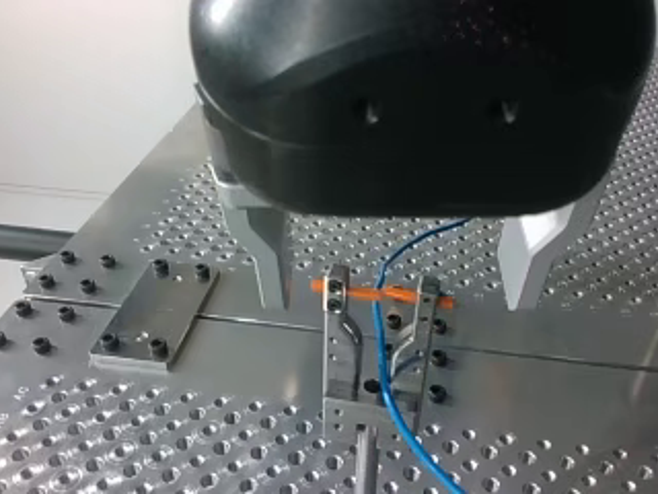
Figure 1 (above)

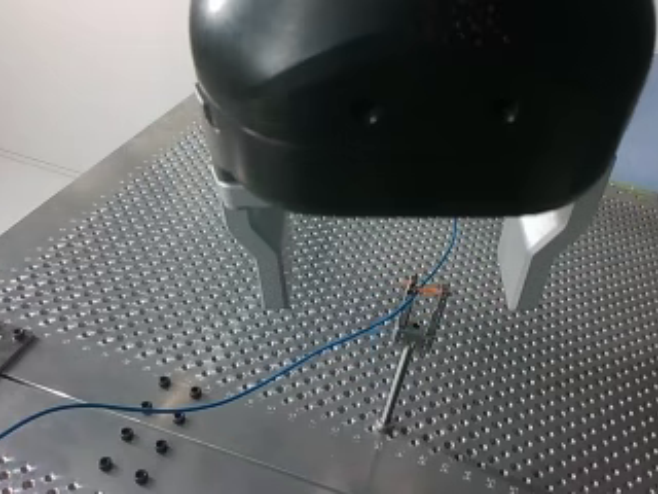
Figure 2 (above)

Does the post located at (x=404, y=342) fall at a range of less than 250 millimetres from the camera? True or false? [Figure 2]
false
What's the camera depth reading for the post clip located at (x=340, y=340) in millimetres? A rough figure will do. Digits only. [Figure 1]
190
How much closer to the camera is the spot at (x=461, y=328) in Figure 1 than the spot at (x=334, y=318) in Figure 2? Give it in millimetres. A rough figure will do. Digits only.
252
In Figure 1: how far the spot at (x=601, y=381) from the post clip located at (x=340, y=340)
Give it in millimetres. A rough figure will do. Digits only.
249
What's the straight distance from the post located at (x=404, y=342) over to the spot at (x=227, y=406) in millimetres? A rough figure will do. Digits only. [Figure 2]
174
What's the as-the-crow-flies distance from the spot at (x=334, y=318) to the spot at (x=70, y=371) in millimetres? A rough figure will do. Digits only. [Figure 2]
257
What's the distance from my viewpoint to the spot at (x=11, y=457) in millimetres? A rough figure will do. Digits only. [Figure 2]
484
